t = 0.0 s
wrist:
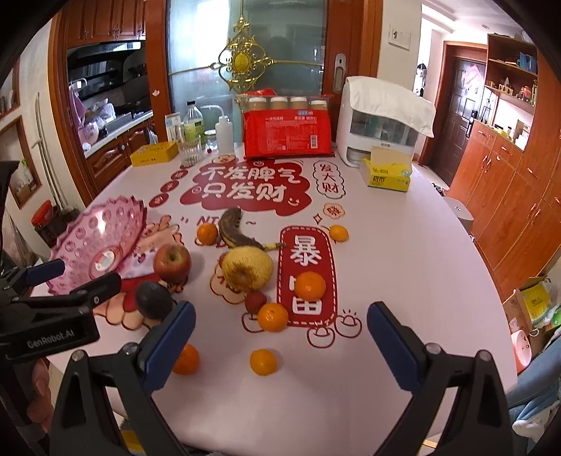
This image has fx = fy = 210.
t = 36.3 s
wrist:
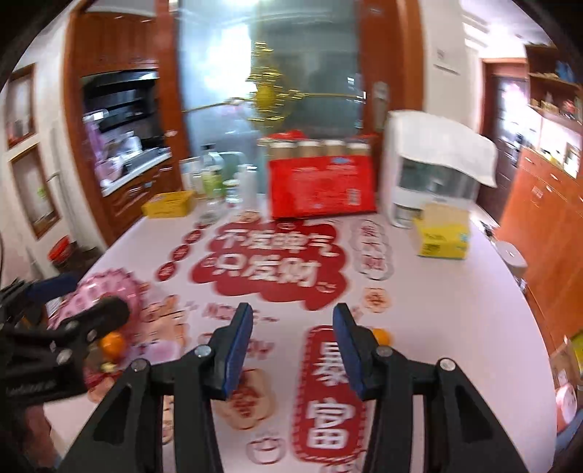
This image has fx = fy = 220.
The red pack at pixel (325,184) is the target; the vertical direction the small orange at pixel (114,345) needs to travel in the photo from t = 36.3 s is up.
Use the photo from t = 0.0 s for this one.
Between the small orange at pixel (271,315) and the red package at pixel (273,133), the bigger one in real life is the red package.
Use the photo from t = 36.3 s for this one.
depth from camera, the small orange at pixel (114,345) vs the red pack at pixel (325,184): closer
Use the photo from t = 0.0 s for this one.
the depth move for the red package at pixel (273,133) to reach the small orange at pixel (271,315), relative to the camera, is closer
